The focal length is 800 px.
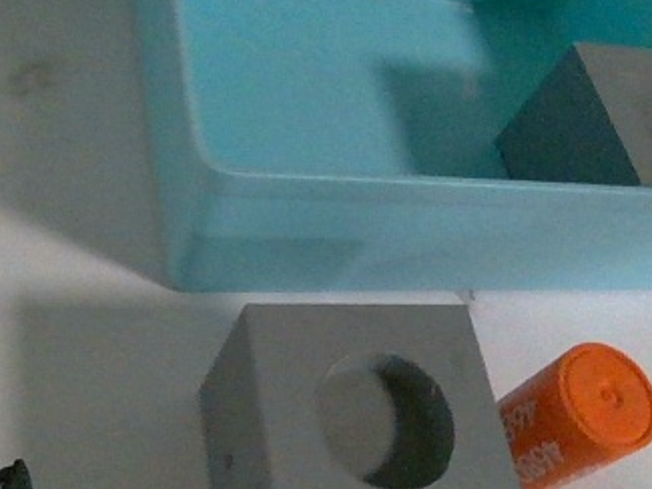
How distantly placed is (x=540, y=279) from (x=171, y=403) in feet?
0.651

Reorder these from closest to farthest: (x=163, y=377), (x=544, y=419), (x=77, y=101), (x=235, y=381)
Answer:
1. (x=235, y=381)
2. (x=544, y=419)
3. (x=163, y=377)
4. (x=77, y=101)

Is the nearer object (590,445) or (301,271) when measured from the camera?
(590,445)

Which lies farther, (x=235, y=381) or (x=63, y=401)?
(x=63, y=401)

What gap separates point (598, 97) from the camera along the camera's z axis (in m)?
0.410

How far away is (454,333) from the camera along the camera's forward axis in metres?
0.293

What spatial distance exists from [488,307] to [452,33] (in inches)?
8.04

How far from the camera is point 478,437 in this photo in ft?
0.896

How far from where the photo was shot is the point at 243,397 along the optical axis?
10.70 inches

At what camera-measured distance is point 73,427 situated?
0.309m

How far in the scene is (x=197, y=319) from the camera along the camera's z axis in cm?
35.6

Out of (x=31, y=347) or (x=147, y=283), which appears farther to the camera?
(x=147, y=283)

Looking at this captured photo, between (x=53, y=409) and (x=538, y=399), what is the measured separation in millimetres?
192

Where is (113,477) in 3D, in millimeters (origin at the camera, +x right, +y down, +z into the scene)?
(-83, 92, 304)

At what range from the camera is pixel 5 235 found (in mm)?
346

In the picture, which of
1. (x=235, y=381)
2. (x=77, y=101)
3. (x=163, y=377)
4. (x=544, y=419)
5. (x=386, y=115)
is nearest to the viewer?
(x=235, y=381)

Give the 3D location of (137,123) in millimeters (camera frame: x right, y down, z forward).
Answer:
(-96, -61, 405)

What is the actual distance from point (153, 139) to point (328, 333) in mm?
156

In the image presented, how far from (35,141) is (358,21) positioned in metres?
0.222

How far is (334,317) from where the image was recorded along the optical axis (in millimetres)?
282

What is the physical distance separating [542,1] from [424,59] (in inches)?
4.51

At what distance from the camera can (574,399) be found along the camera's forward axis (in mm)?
300

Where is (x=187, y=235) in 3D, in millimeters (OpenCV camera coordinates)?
(-55, -3, 317)
